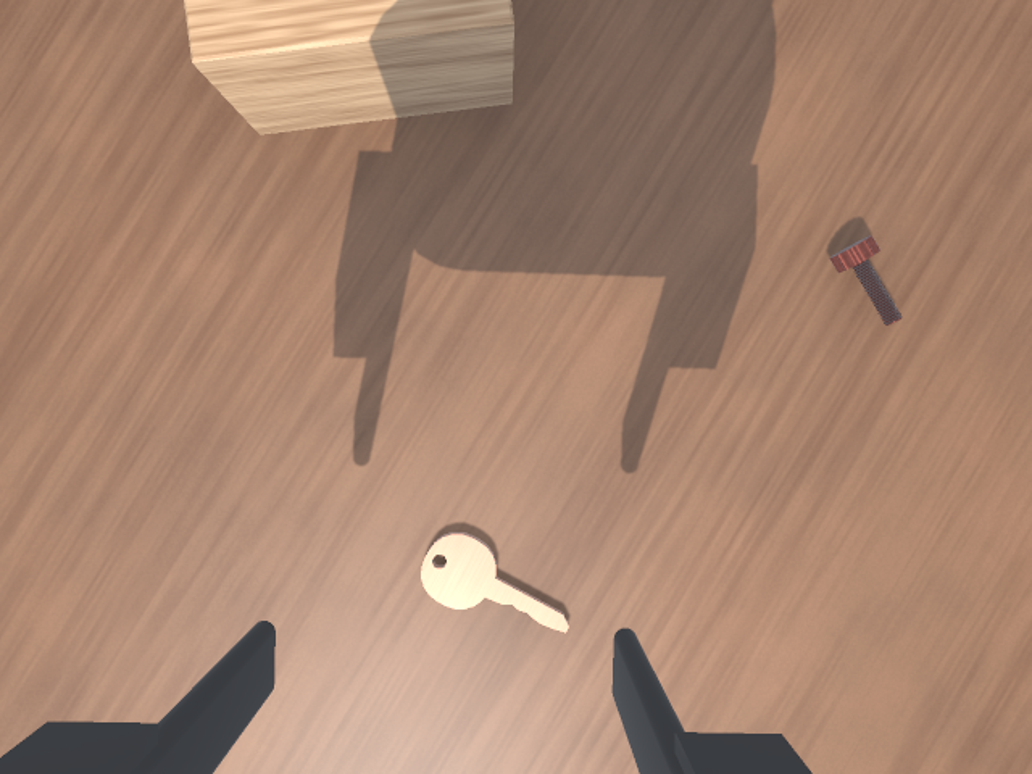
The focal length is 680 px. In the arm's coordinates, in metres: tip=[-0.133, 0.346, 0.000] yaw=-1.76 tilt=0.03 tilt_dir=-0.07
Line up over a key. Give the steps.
Key: pixel (478, 579)
Going straight down, the gripper lands at: (461, 587)
Error right in the image: about 0.005 m
Error up in the image: about 0.002 m
Image right, in the arm's axes = (cos(yaw), sin(yaw)) = (cos(-1.76), sin(-1.76)) = (-0.188, -0.982)
Image up, in the arm's axes = (-sin(yaw), cos(yaw)) = (0.982, -0.188)
Move = error right * image right + error up * image up = 0.005 * (-0.188, -0.982) + 0.002 * (0.982, -0.188) = (0.001, -0.005) m
Goal = tip + move = (-0.133, 0.346) + (0.001, -0.005) = (-0.132, 0.341) m
Length of the move = sqrt(0.001^2 + (-0.005)^2) = 0.005 m
Lined up already (within 0.02 m)? 0.005 < 0.02, so yes
